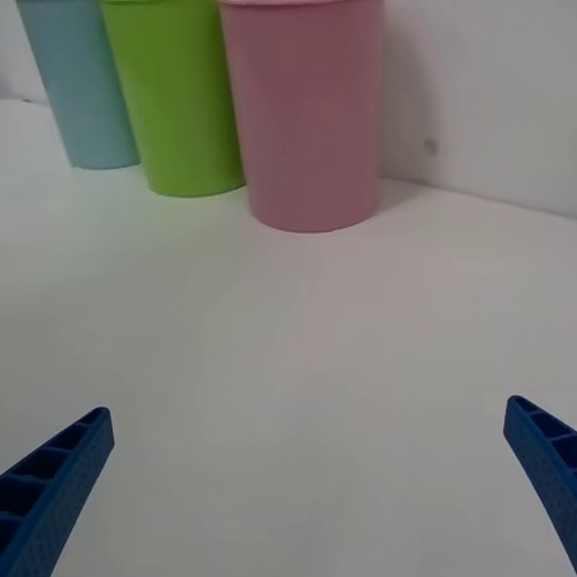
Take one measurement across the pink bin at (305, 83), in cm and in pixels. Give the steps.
Real size ≈ 14.0 cm
Opposite edges: (236, 110), (380, 103)
Size in pixels = √((380 - 236)² + (110 - 103)²) = 144 px
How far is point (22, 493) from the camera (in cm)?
10.9
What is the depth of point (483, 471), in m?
0.300
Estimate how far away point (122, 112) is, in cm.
68.0
